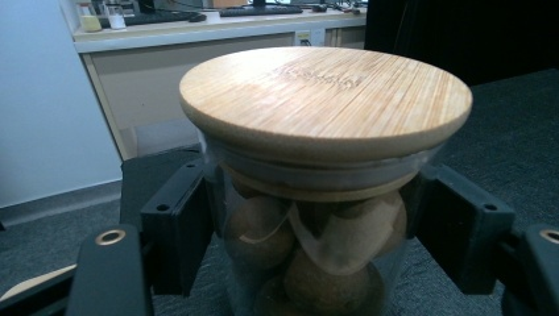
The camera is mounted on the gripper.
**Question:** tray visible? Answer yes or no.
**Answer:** No.

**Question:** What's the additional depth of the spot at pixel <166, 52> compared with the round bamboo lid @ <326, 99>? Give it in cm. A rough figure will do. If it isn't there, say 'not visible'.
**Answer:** 118 cm.

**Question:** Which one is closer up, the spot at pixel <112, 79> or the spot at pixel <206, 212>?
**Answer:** The spot at pixel <206, 212>.

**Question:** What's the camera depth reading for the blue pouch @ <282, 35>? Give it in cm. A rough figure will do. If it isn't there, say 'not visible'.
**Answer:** not visible

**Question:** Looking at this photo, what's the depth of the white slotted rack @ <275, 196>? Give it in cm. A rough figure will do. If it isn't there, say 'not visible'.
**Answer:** not visible

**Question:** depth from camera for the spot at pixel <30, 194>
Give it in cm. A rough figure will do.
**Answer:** 131 cm.

